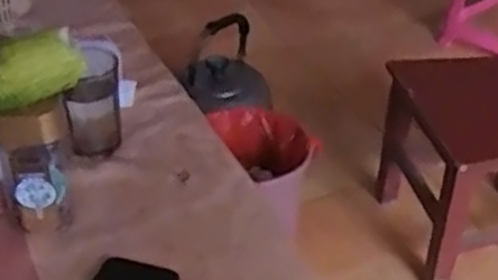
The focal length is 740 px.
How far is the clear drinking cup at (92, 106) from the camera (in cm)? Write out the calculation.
Edges: (87, 41), (92, 157)
Actual span ≈ 12.9 cm
Span in pixels = √((92 - 87)² + (157 - 41)²) = 116 px
Depth = focal length · actual span / span in pixels = 740 · 12.9 / 116 = 82.3 cm
